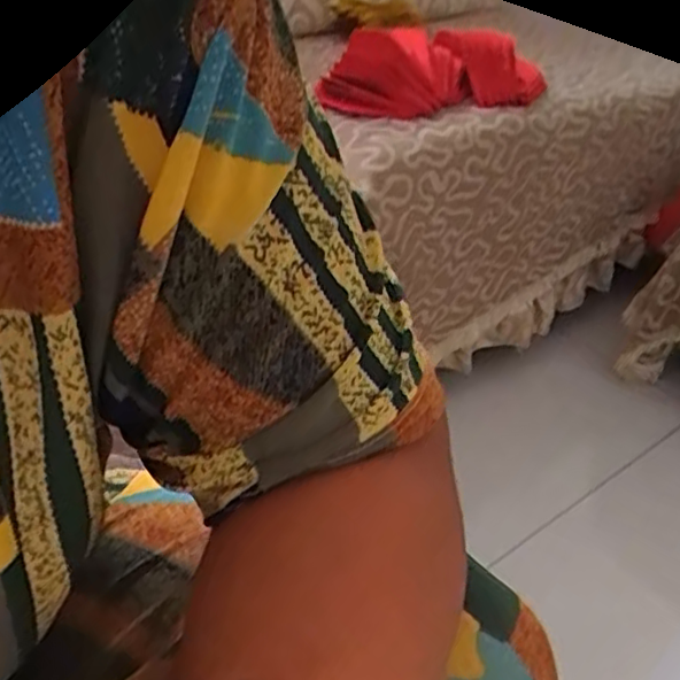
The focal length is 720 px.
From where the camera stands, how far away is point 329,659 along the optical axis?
0.20m

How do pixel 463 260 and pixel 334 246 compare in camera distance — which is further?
pixel 463 260

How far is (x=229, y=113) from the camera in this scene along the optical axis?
0.647 feet

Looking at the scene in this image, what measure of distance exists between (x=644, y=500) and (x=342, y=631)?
132.8 centimetres

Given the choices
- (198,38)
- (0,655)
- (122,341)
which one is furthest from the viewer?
(0,655)

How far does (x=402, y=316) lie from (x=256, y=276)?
0.07 meters

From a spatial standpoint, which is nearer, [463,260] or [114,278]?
[114,278]

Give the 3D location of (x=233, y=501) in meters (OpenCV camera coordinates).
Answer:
(-0.038, 0.058, 0.258)

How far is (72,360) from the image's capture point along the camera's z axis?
213mm

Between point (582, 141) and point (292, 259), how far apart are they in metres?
1.14

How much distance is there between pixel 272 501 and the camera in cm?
24.7

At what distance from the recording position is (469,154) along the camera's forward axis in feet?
3.14

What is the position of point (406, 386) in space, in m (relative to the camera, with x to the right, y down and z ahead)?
(0.024, 0.017, 0.265)

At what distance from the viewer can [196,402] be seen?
9.30 inches

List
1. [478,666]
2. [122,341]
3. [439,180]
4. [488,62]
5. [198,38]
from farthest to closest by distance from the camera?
[488,62] → [439,180] → [478,666] → [122,341] → [198,38]

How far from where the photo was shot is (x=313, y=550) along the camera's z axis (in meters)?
0.23

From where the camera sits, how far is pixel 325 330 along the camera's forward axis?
236mm

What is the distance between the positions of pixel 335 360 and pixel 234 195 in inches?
2.60

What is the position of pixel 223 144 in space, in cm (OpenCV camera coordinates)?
(-3.2, -5.4, 19.9)

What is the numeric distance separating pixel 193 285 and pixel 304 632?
10.7cm

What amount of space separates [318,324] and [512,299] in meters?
0.98

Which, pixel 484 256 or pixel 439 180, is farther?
pixel 484 256

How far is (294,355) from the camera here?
23.3 cm
